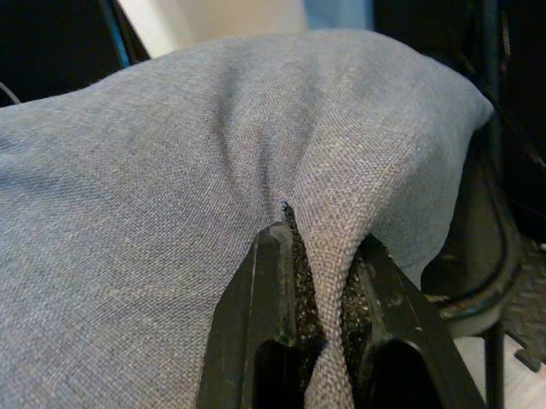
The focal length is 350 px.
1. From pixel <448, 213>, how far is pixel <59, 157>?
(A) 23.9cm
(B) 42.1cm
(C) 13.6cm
(C)
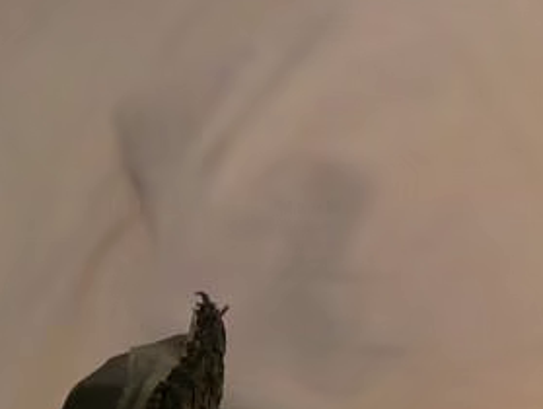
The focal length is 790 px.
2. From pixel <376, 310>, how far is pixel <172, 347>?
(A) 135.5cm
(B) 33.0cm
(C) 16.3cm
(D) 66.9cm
(C)
